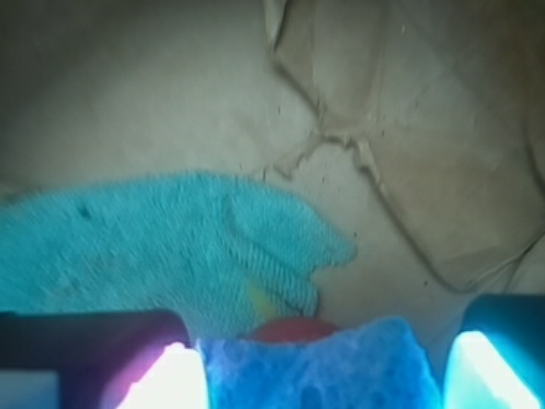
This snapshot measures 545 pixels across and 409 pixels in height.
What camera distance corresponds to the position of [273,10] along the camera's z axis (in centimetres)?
23.0

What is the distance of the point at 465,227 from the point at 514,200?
0.026 meters

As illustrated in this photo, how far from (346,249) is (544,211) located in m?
0.092

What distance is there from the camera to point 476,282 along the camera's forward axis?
0.214 m

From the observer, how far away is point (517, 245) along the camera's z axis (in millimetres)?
213

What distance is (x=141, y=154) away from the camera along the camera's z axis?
22.6 centimetres

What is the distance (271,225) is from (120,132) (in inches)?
3.25

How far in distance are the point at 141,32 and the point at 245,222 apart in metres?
0.104

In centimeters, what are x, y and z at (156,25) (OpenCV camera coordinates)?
(-5.7, -8.6, 23.1)

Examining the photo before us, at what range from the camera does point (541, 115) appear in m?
0.199

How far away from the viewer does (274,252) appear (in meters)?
0.220

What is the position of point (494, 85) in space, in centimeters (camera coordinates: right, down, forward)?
(10.1, -5.4, 21.0)

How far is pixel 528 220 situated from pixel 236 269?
0.134m

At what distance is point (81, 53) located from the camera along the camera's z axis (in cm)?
22.7

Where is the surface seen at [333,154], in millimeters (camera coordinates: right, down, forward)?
(28, -23, 226)

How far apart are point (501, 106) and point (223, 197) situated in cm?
13.4

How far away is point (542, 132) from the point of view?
0.202 meters

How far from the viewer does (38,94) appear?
0.226 meters
